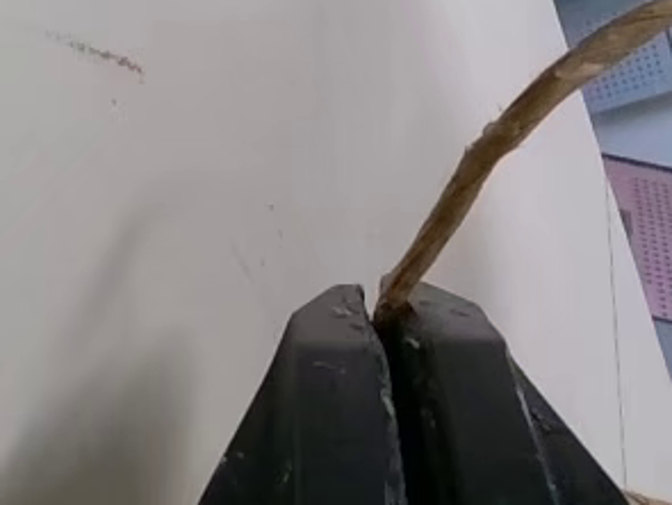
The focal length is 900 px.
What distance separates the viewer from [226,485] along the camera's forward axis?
6.9 centimetres

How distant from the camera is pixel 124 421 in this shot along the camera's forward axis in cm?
10.7

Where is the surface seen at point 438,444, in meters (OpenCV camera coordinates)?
(0.008, 0.015, 0.069)

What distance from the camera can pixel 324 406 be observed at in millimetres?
71

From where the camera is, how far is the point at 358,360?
0.077 m

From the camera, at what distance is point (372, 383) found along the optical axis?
0.075 meters

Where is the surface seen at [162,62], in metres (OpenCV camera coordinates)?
(-0.026, -0.029, 0.135)

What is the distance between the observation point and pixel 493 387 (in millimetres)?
75

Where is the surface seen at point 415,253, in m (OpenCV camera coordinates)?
(0.008, 0.000, 0.097)

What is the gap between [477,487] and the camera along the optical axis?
6.6 centimetres

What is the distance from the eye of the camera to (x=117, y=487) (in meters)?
0.103

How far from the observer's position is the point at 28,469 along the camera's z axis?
92 mm
